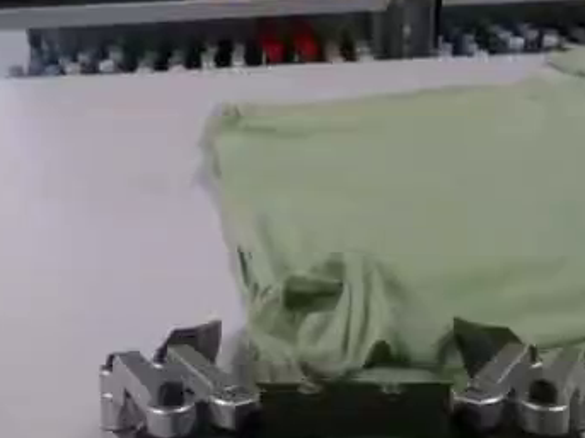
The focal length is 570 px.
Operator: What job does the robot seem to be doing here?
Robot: Handling cloth, perhaps folding or straightening it.
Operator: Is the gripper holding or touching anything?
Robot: Its open jaws are right by the bunched edge of the green cloth, but it's unclear whether they're touching it.
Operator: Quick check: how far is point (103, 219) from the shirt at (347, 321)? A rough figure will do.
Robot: Looks like 16cm.
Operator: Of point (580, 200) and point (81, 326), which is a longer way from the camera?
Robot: I'd go with point (580, 200).
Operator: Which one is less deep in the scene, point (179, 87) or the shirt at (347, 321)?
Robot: Closer: the shirt at (347, 321)
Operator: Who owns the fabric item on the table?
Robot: Can't tell from the photo.
